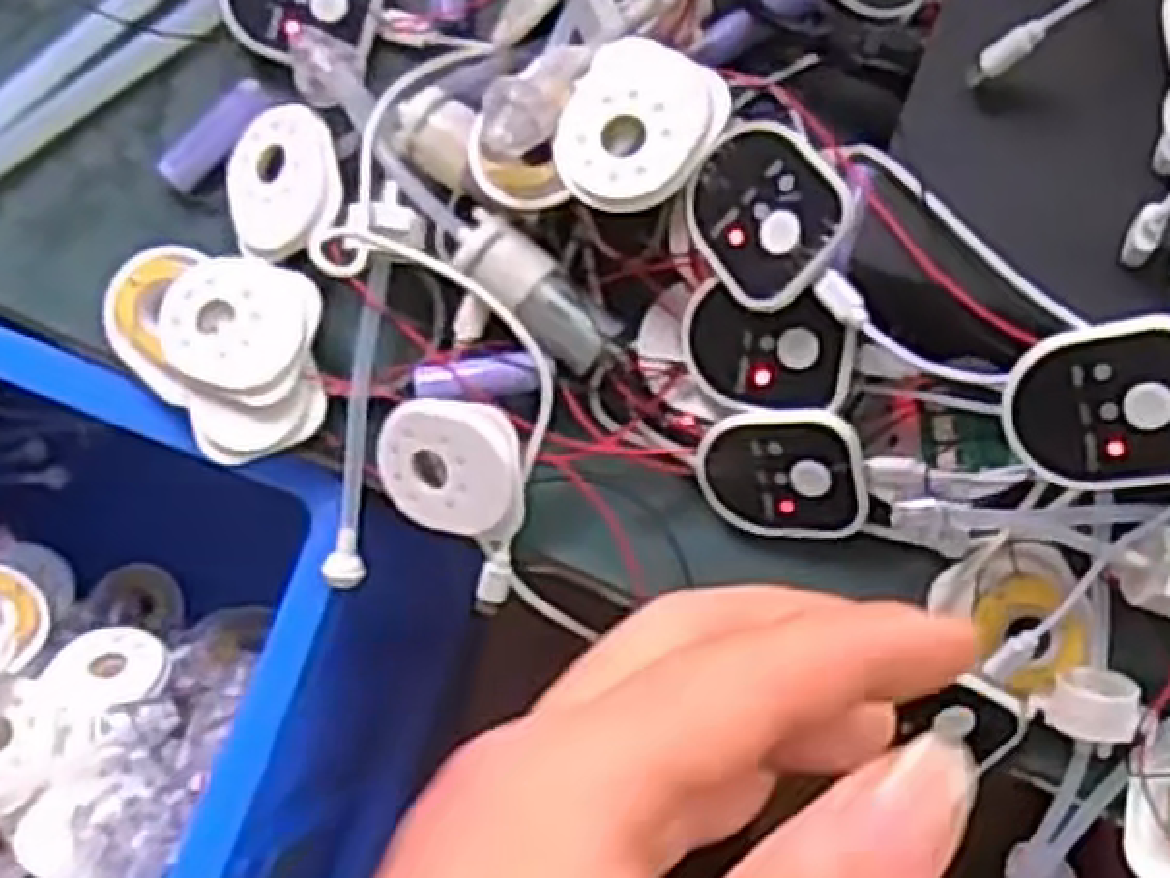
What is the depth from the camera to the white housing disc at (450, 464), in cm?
48.7
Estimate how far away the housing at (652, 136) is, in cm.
46.5
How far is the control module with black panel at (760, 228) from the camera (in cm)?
45.1
